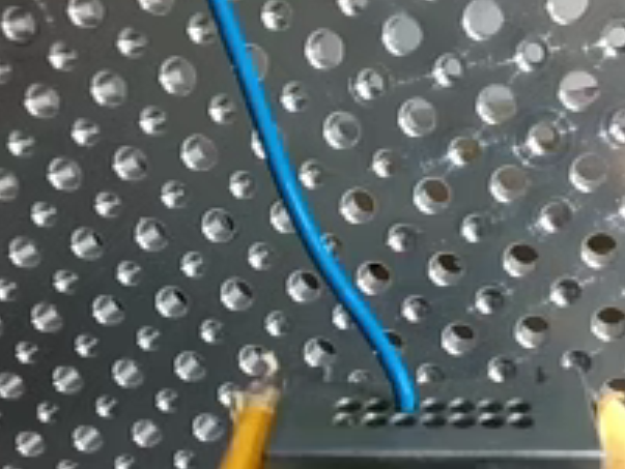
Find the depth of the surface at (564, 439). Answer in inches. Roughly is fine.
About 4in.
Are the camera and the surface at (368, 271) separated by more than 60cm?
No.
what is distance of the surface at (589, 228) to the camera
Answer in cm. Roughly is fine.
About 23cm from the camera.
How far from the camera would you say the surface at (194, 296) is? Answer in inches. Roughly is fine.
Its depth is about 11in.
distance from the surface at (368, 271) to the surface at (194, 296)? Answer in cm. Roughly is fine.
Roughly 5cm in a straight line.
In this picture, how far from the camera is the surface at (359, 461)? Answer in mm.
111mm or so.
